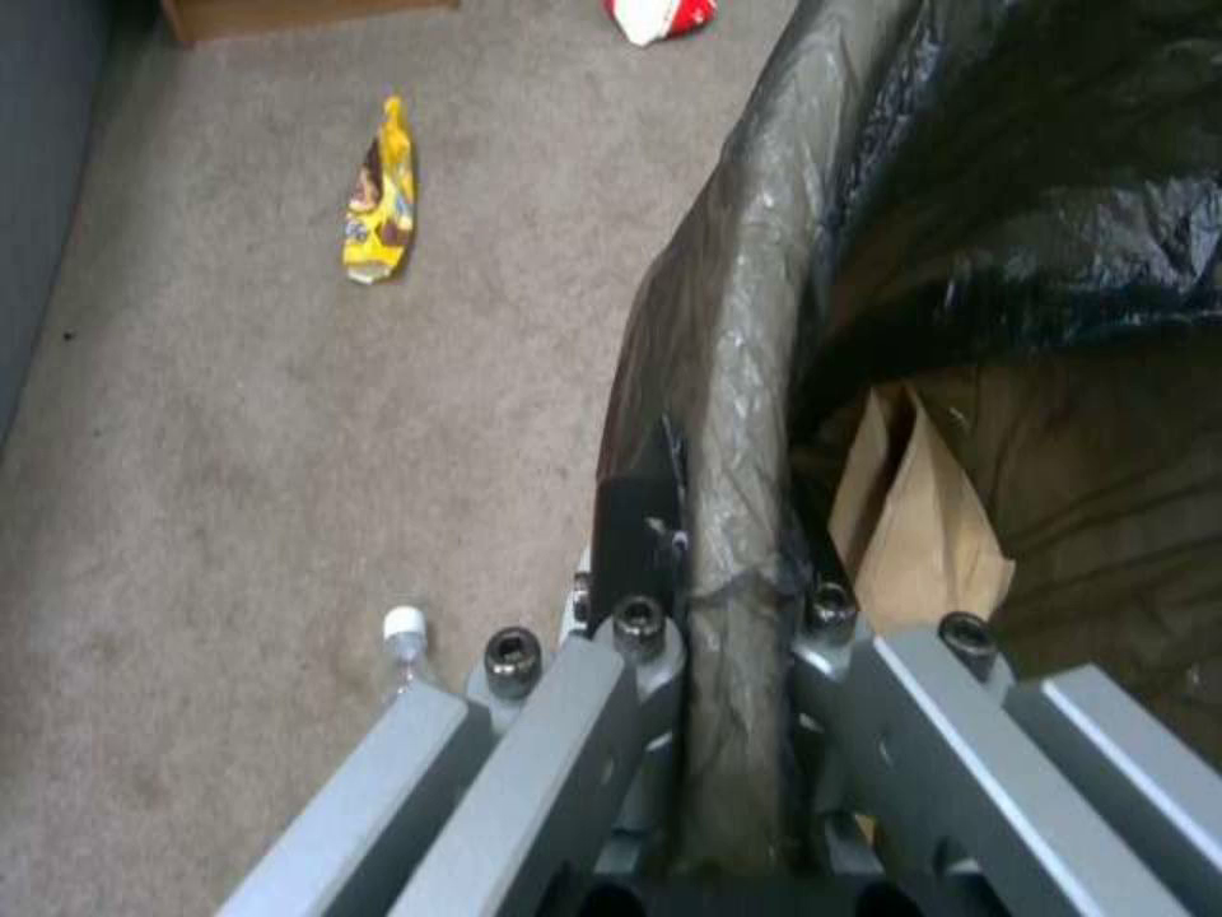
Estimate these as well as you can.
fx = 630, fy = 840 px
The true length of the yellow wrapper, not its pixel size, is 20 cm.
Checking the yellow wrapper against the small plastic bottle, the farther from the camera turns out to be the yellow wrapper.
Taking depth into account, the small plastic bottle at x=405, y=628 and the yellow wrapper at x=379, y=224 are 37 cm apart.
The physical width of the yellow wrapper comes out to 6 cm.
